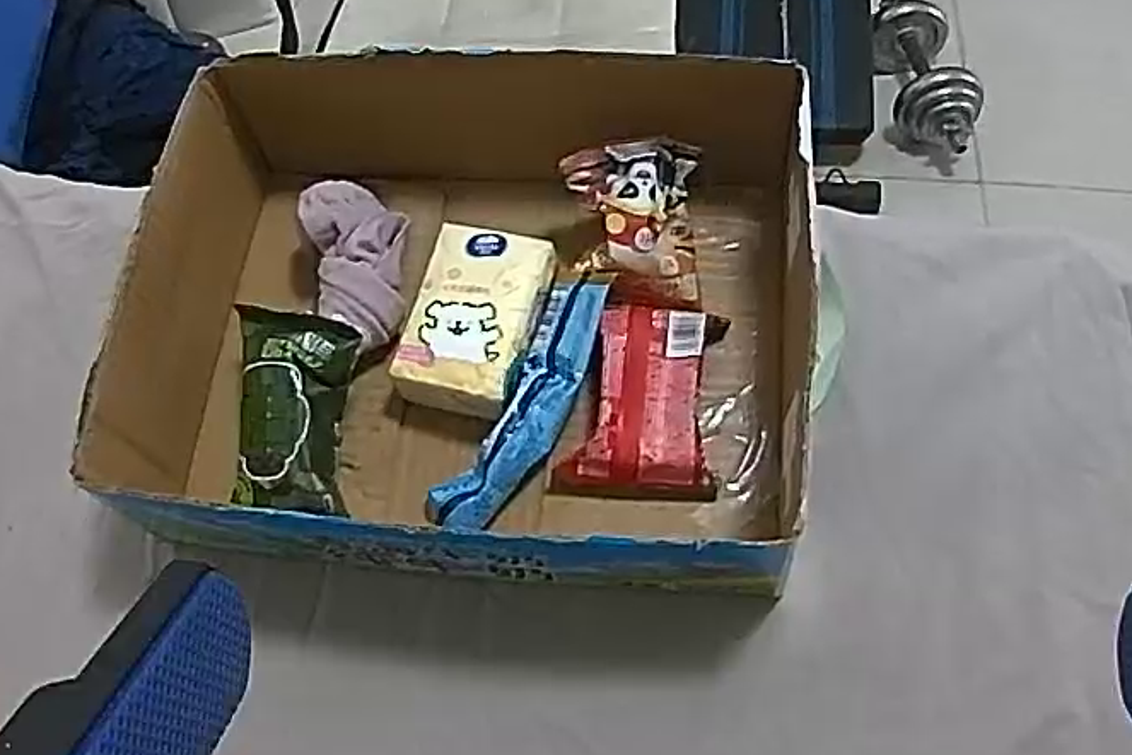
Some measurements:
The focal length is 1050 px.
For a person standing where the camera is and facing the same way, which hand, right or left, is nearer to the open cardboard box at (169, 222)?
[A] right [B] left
B
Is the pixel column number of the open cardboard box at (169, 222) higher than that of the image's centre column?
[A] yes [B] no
B
